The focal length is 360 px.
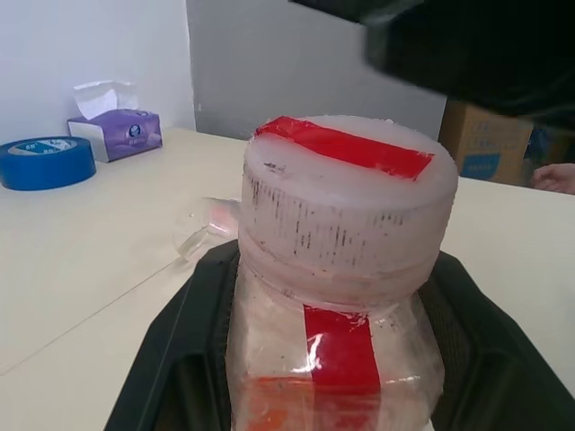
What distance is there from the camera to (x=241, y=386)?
0.062 meters

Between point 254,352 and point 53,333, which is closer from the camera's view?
point 254,352

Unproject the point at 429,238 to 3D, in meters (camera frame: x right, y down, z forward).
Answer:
(0.024, 0.004, 0.060)

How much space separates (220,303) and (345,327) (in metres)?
0.023

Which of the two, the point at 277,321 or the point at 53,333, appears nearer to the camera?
the point at 277,321

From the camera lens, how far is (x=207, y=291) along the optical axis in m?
0.068

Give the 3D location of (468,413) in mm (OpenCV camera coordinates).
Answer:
(32, 36, 63)

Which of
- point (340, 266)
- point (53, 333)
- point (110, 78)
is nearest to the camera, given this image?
point (340, 266)

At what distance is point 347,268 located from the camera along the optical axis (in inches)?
2.29

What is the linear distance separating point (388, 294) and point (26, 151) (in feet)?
1.931

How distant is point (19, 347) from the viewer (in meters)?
0.234

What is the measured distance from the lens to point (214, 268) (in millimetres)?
74

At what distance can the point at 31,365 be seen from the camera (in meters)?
0.221

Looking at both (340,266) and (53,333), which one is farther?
(53,333)

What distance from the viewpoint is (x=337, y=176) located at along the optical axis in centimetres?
5.8

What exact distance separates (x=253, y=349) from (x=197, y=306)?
1.3cm

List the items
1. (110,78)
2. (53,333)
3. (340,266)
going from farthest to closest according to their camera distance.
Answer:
(110,78) > (53,333) > (340,266)

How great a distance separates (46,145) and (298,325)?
0.603 metres

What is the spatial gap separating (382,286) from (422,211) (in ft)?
0.049

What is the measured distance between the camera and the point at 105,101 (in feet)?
1.993

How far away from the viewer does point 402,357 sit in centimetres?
6.2

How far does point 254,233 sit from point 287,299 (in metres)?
0.014

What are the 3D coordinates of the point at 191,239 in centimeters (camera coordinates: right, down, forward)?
(-9.1, 2.3, 33.7)
